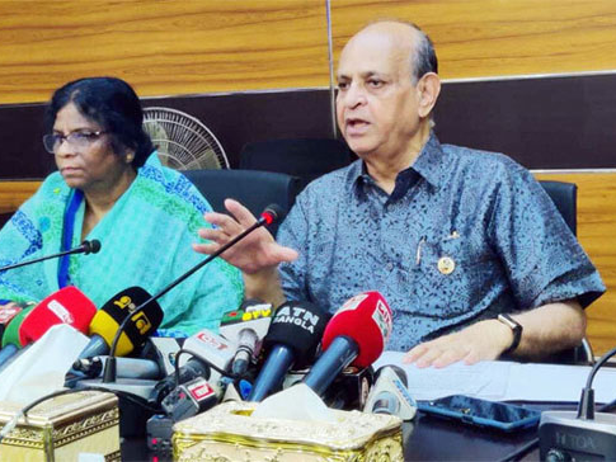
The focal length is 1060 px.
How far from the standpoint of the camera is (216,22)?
13.6 ft

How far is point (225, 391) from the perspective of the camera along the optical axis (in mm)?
1266

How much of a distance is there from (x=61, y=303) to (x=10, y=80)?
3308 millimetres

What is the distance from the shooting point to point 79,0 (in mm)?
4363

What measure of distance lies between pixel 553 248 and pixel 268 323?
863 millimetres

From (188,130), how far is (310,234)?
207cm

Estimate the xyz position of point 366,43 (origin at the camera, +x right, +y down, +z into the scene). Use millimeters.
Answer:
(119, -381, 2154)

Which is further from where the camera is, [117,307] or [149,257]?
[149,257]

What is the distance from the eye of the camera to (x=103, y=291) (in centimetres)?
224

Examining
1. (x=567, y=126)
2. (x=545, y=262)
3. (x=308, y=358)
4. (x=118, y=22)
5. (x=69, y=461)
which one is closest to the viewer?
(x=69, y=461)

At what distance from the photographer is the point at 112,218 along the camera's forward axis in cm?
232

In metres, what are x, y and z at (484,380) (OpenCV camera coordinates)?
(0.26, 0.22, 1.53)

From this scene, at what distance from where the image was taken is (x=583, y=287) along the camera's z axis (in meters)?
2.00

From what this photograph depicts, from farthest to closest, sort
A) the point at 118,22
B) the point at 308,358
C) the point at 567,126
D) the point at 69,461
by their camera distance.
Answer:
the point at 118,22 > the point at 567,126 > the point at 308,358 > the point at 69,461

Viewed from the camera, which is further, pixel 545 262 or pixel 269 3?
pixel 269 3

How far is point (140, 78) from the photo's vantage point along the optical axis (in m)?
4.30

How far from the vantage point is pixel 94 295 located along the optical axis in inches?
87.9

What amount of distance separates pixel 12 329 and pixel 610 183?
2.55 meters

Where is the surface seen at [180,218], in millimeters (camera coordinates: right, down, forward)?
(-285, -27, 2367)

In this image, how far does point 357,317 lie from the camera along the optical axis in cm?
127

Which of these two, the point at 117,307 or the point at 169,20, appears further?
the point at 169,20

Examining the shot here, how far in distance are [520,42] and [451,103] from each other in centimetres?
31

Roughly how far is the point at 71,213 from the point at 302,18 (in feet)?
6.12
